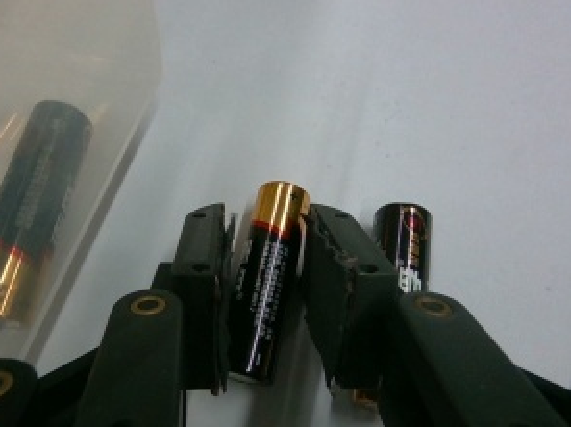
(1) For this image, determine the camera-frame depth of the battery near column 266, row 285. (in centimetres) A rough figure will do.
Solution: 9
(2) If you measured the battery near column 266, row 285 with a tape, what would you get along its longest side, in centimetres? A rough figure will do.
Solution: 4
